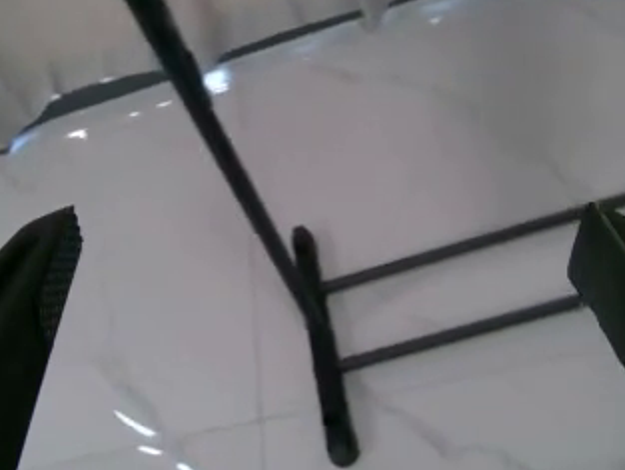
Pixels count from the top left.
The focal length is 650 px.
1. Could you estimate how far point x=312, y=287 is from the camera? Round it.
Depth: 101 centimetres.
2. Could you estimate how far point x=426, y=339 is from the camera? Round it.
Depth: 93 centimetres.
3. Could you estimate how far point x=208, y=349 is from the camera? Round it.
Depth: 101 centimetres.
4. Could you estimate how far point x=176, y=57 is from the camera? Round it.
Depth: 57 centimetres.
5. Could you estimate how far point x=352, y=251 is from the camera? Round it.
Depth: 106 centimetres.
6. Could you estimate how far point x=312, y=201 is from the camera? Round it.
Depth: 116 centimetres.
